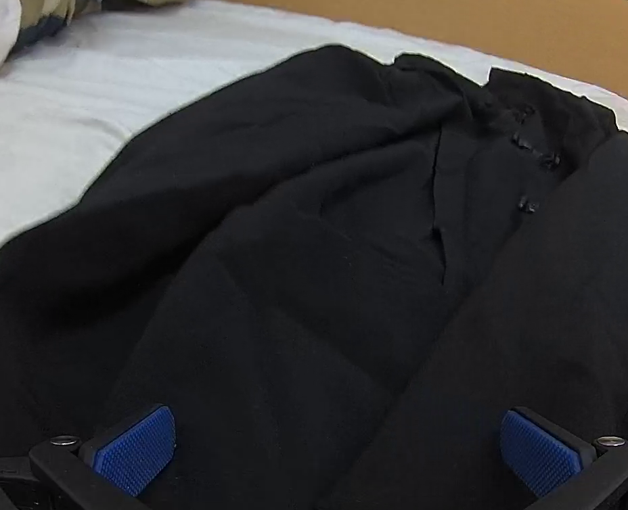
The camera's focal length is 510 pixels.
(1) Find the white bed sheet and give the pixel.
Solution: <12, 145>
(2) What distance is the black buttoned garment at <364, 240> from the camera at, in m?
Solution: 0.238 meters
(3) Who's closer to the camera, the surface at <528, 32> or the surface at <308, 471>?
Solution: the surface at <308, 471>
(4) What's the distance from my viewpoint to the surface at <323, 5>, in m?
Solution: 0.861 meters
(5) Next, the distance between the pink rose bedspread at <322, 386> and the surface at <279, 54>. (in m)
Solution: This photo doesn't show any pink rose bedspread.
